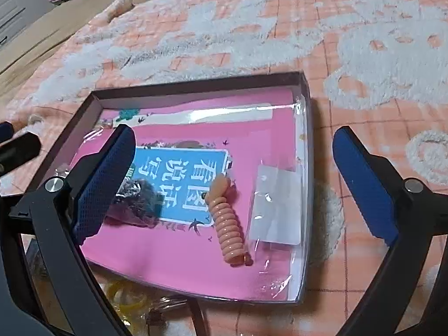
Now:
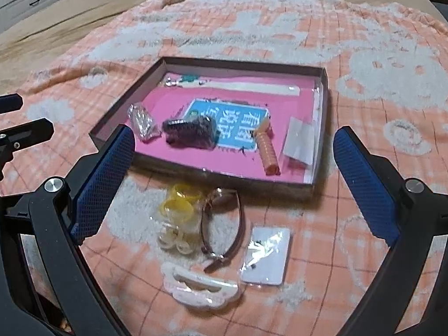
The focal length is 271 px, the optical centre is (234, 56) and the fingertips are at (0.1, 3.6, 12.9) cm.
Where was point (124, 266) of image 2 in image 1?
out of view
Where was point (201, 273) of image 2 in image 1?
out of view
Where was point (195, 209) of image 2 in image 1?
[139, 323]
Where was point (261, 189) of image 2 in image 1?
[225, 302]
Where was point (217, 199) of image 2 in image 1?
[166, 307]
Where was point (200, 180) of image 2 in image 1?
[140, 284]
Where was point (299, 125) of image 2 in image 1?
[274, 176]
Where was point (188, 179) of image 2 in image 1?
[126, 279]
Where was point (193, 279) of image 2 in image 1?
out of view
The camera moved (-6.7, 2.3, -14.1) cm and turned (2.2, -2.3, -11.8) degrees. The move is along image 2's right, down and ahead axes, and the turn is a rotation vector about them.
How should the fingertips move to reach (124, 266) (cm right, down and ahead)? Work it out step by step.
Match in image 1: out of view, so can't triangulate
Depth ≈ 20.4 cm
Right of the camera ≈ -11.6 cm
Down from the camera ≈ 22.3 cm
From the fingertips = (right, down, depth) − fingertips = (-11.6, 22.3, 20.4) − (0.1, 3.6, 12.9) = (-11.7, 18.7, 7.5) cm
Between the fingers? no
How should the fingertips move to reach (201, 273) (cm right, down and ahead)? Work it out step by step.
Match in image 1: out of view, so can't triangulate
Depth ≈ 20.2 cm
Right of the camera ≈ -3.2 cm
Down from the camera ≈ 21.5 cm
From the fingertips = (right, down, depth) − fingertips = (-3.2, 21.5, 20.2) − (0.1, 3.6, 12.9) = (-3.3, 17.9, 7.3) cm
Between the fingers? no
